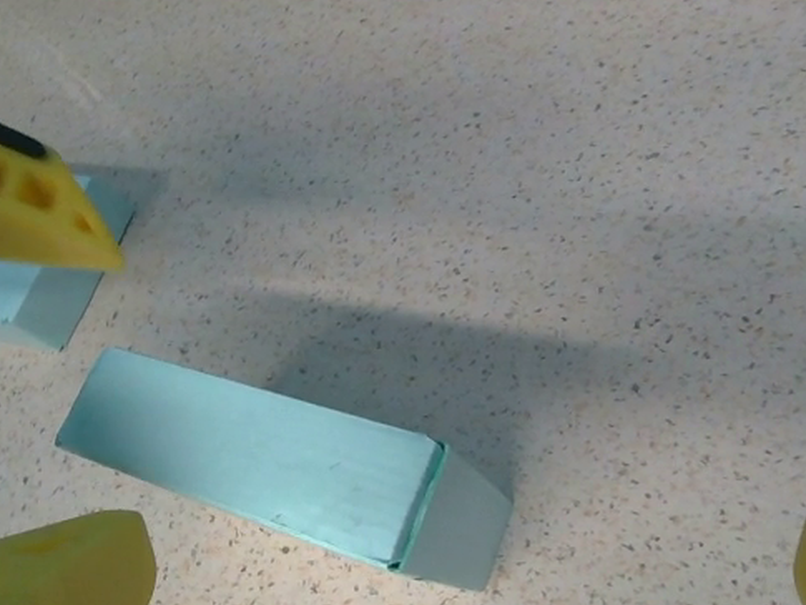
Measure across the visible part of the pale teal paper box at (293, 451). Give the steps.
Real span ~ 4.0 cm
Endpoints: (267, 525), (310, 404)
Span in the image = sqrt((310 - 267)**2 + (525 - 404)**2) = 128 px
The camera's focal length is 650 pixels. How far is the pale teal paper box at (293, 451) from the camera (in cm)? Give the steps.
Depth = focal length * real span / span in the image = 650 * 4.0 / 128 = 20.3 cm
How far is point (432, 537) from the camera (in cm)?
20.6
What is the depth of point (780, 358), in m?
0.28
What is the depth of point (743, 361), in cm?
28.7
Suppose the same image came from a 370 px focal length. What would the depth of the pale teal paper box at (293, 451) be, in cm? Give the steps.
Depth = focal length * real span / span in the image = 370 * 4.0 / 128 = 11.6 cm
